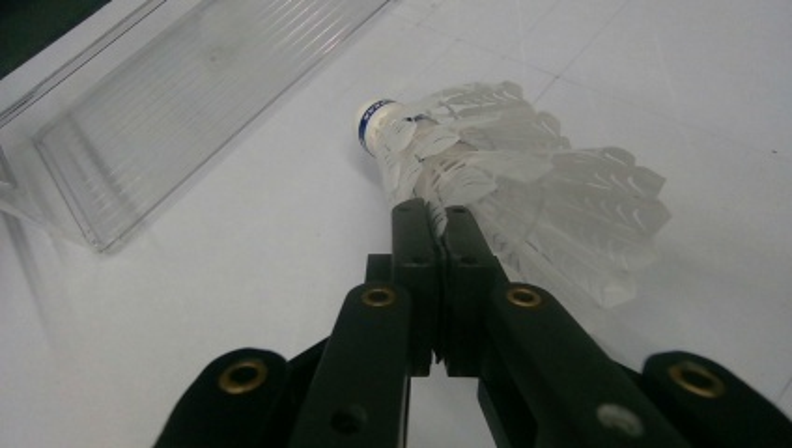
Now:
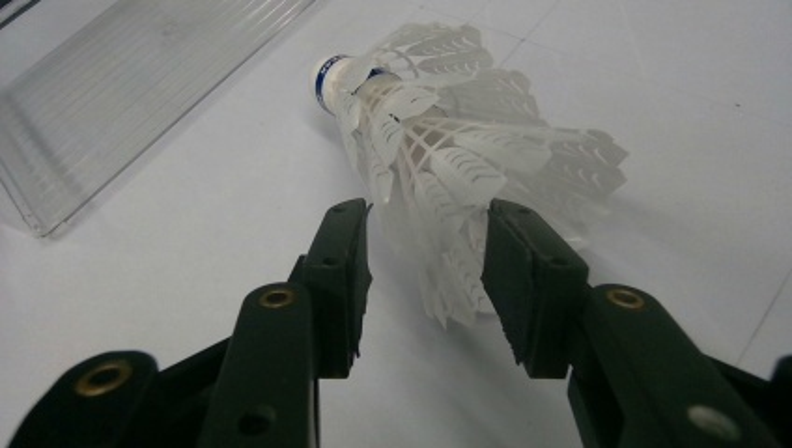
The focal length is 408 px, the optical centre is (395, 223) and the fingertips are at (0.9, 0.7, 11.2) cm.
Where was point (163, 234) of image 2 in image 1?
[210, 254]
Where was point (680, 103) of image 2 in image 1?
[715, 147]
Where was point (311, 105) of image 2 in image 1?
[349, 137]
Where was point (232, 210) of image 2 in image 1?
[275, 234]
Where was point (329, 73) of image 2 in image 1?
[373, 119]
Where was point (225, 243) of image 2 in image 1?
[268, 266]
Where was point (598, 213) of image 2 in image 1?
[644, 260]
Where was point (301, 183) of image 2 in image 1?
[339, 212]
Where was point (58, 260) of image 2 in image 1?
[113, 274]
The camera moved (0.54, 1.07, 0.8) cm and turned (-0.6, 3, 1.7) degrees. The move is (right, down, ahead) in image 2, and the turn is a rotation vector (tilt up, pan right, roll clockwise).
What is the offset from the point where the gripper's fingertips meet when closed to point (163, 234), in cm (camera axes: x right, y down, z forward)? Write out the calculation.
In image 1: (210, 254)
Lens distortion: small
Corrected for the turn = (210, 254) rotated by (0.6, -3, -1.7) degrees = (185, 256)
Parallax in x = 185 - 163 = 22 px
Pixels from centre = 185 - 395 = -210 px
Depth = (focal length × move right - pixels from centre × move ahead) / parallax = (408 × 0.54 - (-210) × 0.8) / 22 = (220.32 - (-168)) / 22 = 388.32 / 22 = 17.7 cm
Right of the camera = (x - centre x) × depth / focal length = (163 - 395) × 17.7 / 408 = -10.1 cm
Down from the camera = (y - centre y) × depth / focal length = (234 - 223) × 17.7 / 408 = 0.5 cm
Offset = (right, down, depth) - fingertips = (-10.1, 0.5, 17.7) - (0.9, 0.7, 11.2) = (-11.0, -0.2, 6.5) cm
Between the fingers? no
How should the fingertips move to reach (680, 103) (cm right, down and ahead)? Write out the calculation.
In image 1: (715, 147)
Lens distortion: small
Corrected for the turn = (715, 147) rotated by (0.6, -3, -1.7) degrees = (680, 137)
Parallax in y = 137 - 103 = 34 px
Pixels from centre = 137 - 223 = -86 px
Depth = (focal length × move down - pixels from centre × move ahead) / parallax = (408 × 1.07 - (-86) × 0.8) / 34 = (436.56 - (-68.8)) / 34 = 505.36 / 34 = 14.9 cm
Right of the camera ≈ 10.6 cm
Down from the camera ≈ -4.5 cm
Offset = (right, down, depth) - fingertips = (10.6, -4.5, 14.9) - (0.9, 0.7, 11.2) = (9.7, -5.2, 3.7) cm
Between the fingers? no
